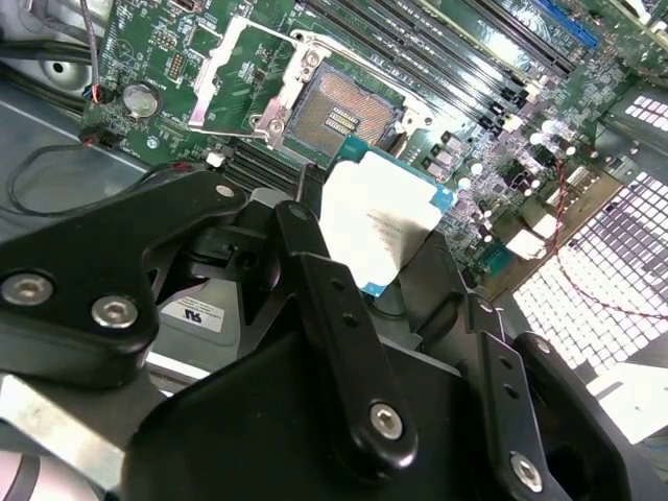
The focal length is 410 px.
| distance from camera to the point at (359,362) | 7 centimeters |
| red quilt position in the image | Not found |
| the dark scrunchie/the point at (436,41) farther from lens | Not in the image |
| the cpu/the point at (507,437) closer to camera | The point at (507,437) |
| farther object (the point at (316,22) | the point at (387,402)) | The point at (316,22) |
